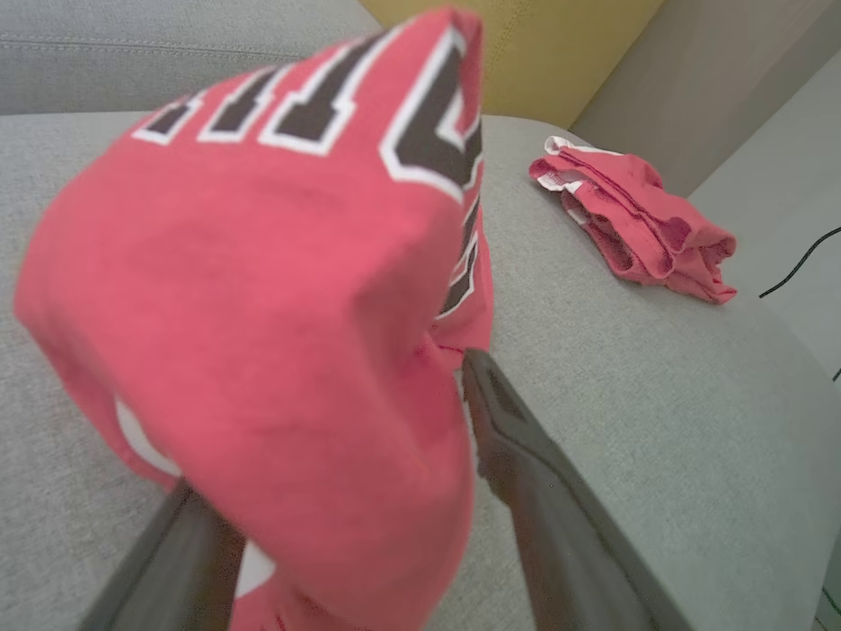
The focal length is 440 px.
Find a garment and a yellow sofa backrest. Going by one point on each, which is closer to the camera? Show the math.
Garment: pixel (664, 247), depth ≈ 31.3 cm
Yellow sofa backrest: pixel (564, 27), depth ≈ 54.6 cm
Depths: 31.3 < 54.6
Closer: garment
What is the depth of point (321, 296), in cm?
6.0
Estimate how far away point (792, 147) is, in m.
0.713
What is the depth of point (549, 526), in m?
0.063
